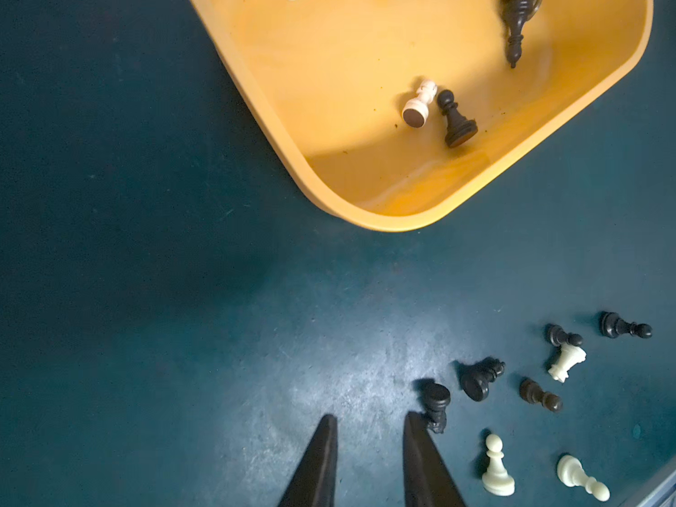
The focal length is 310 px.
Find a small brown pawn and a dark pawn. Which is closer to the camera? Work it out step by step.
Small brown pawn: pixel (532, 392), depth ~ 22.7 cm
Dark pawn: pixel (462, 129), depth ~ 19.0 cm
Compare the depths: 19.0 < 22.7
Closer: dark pawn
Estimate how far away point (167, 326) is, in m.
0.155
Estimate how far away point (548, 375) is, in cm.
24.3
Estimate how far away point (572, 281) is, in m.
0.250
